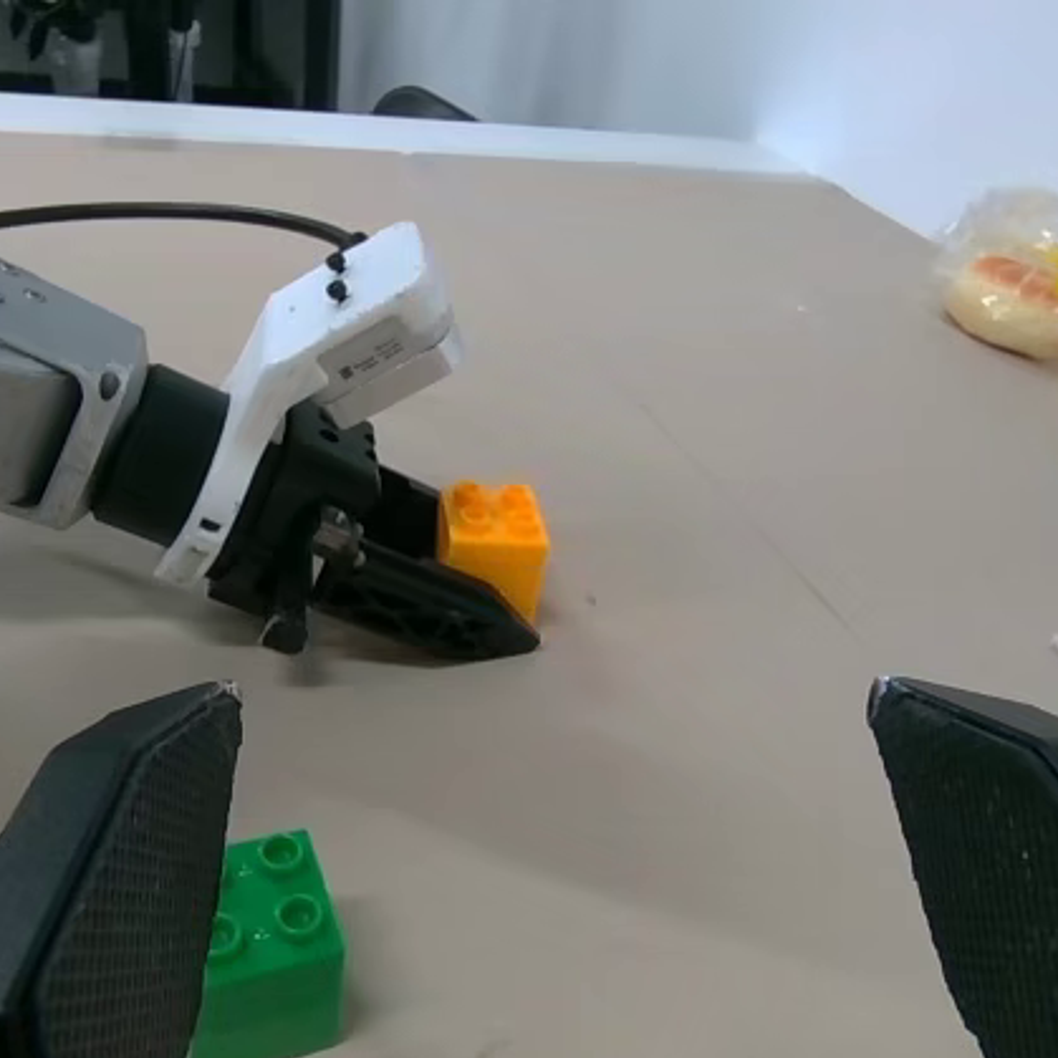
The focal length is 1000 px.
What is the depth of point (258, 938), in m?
0.195
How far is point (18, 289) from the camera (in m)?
0.254
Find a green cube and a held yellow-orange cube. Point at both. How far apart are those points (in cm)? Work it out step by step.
Green cube: pixel (268, 950), depth ~ 19.3 cm
Held yellow-orange cube: pixel (496, 544), depth ~ 31.0 cm
Offset in the image plane ~ 9.9 cm
Depth offset = 31.0 - 19.3 = 11.7 cm
Total distance = sqrt(offset in the image plane**2 + depth offset**2) = sqrt(9.9**2 + 11.7**2) = 15.3 cm
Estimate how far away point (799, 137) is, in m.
0.875
